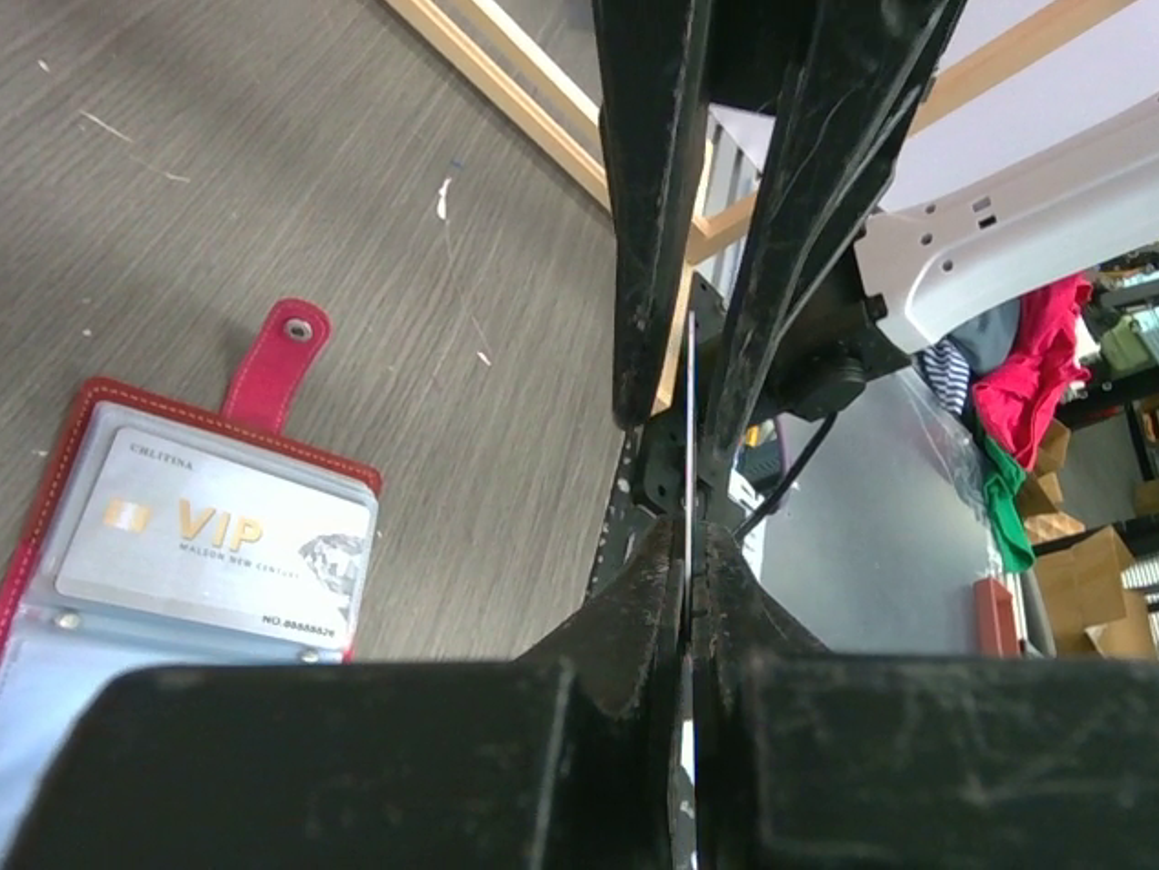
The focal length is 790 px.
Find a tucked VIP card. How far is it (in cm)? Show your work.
Pixel: (216, 545)
Endpoints: (199, 622), (236, 463)
Size in pixels = √((236 - 199)² + (622 - 463)²) = 163 px
Physical size ≈ 5.3 cm
Depth = focal length × physical size / size in pixels = 790 × 5.3 / 163 = 25.7 cm
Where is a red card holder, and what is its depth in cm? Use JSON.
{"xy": [297, 329], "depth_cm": 28.9}
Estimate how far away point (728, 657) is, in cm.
7.9
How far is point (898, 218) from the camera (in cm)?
41.0
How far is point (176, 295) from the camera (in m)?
0.29
